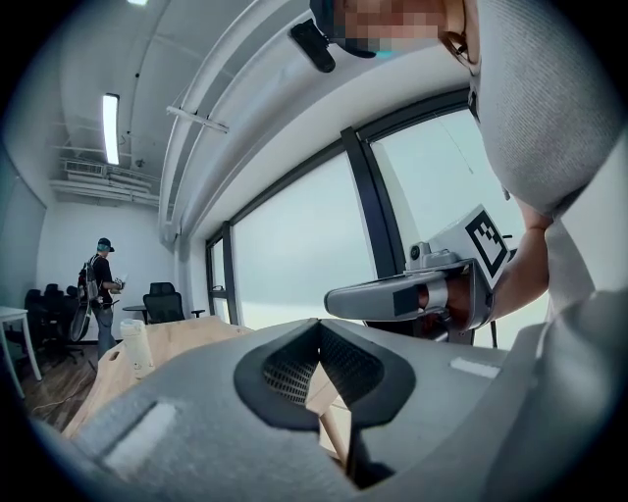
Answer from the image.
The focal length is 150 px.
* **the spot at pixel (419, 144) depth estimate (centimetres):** 59.3
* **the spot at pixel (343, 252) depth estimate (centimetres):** 83.7
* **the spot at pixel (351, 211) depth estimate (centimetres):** 82.0
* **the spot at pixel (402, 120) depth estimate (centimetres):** 57.8
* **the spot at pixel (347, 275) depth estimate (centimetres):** 81.5
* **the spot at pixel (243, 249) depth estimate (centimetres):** 150.5
